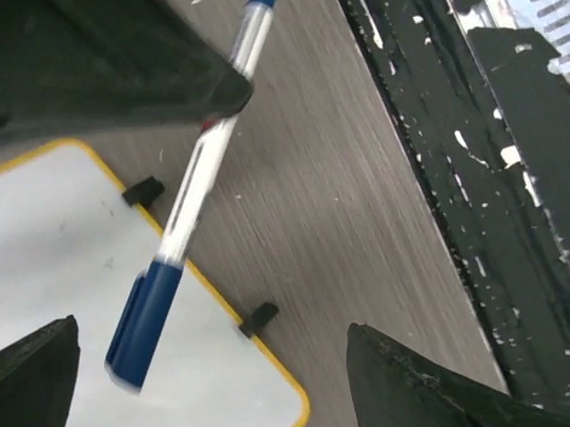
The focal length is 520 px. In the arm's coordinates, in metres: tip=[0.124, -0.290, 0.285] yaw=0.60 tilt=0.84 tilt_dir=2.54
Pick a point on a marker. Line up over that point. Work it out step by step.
Marker: pixel (150, 299)
Going straight down, the gripper lands at: (347, 258)
Error right in the picture ~ -0.024 m
Error up in the picture ~ 0.007 m (as if seen from straight overhead; perspective puts the point's pixel below the landing spot)
Picture right, in the arm's axes = (cos(yaw), sin(yaw)) = (cos(0.60), sin(0.60)) = (0.825, 0.565)
Picture up, in the arm's axes = (-sin(yaw), cos(yaw)) = (-0.565, 0.825)
Move = error right * picture right + error up * picture up = -0.024 * (0.825, 0.565) + 0.007 * (-0.565, 0.825) = (-0.024, -0.008) m
New position = tip + move = (0.124, -0.290) + (-0.024, -0.008) = (0.100, -0.298) m
Length of the move = sqrt((-0.024)**2 + (-0.008)**2) = 0.025 m
Lined up to begin with (within 0.02 m)? 0.025 >= 0.02, so no
